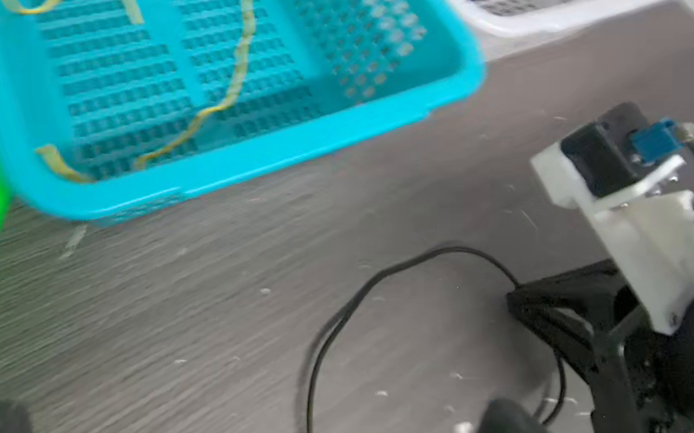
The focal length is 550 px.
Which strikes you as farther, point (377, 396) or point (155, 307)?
point (377, 396)

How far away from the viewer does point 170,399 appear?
281mm

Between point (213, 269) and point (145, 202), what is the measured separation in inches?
4.35

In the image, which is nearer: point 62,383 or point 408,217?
point 62,383

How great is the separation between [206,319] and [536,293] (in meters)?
0.190

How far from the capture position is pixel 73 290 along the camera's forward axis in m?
0.279

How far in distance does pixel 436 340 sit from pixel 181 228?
164mm

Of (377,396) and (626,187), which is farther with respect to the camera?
(377,396)

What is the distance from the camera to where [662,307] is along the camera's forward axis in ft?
0.948

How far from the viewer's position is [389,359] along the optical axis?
0.340 meters

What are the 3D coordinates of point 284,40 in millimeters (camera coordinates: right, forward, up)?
(-49, 407, 128)

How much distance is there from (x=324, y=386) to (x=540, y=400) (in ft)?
0.440

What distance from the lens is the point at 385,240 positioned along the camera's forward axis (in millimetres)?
373

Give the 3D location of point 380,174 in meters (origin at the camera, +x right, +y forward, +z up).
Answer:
(0.021, 0.396, 0.030)

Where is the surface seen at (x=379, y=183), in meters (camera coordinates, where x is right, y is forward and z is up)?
(0.019, 0.392, 0.024)

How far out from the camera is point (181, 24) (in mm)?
372

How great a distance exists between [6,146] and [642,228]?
11.04 inches

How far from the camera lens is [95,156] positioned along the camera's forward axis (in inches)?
12.03

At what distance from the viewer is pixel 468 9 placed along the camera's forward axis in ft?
1.129

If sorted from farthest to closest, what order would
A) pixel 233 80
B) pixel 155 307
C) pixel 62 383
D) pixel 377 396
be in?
pixel 233 80
pixel 377 396
pixel 155 307
pixel 62 383

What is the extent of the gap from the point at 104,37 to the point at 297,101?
0.143 metres

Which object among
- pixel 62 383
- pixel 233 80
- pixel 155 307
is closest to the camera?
pixel 62 383

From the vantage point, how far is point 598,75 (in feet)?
1.771
